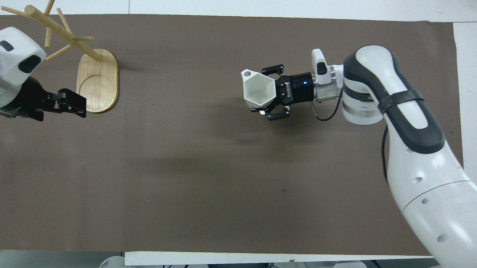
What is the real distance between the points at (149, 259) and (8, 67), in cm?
67.9
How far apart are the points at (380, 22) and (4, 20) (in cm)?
131.0
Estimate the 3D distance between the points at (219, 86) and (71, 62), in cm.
51.9
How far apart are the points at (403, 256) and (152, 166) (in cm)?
86.7
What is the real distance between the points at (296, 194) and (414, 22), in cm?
72.8
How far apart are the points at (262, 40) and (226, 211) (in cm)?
59.5
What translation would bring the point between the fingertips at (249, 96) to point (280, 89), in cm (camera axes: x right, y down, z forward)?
7.9, -1.6, -2.8
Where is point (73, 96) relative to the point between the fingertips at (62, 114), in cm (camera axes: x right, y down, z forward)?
8.2, -2.5, -9.2
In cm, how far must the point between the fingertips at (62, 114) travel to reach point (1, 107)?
15.9
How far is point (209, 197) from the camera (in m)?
0.838
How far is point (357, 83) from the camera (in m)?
0.485
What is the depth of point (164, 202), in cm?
83.5
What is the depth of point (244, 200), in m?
0.838
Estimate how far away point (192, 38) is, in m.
0.880
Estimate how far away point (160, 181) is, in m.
0.840
